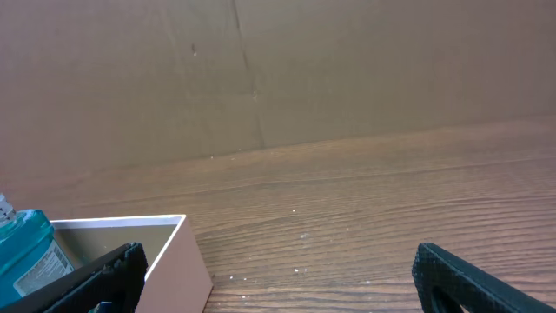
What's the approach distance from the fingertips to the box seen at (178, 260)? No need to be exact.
0.12 m
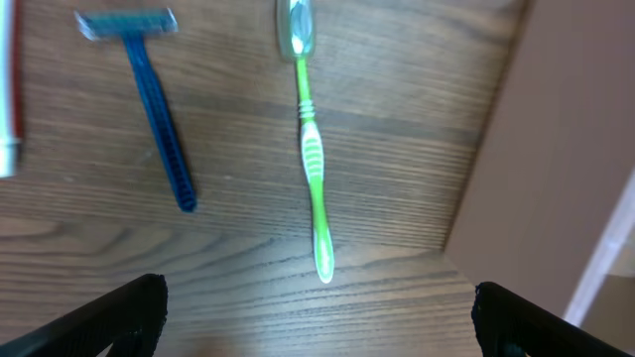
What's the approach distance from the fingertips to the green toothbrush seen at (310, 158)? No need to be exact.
0.11 m
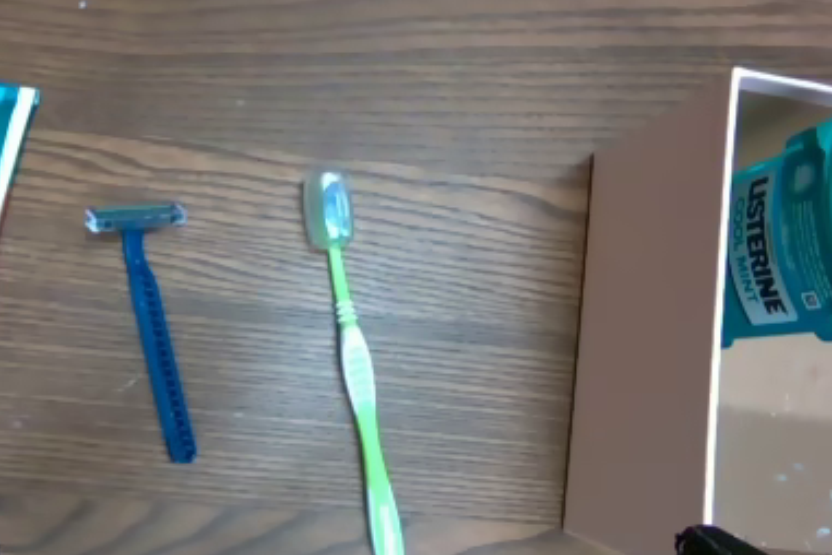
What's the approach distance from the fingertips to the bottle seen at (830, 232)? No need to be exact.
0.15 m
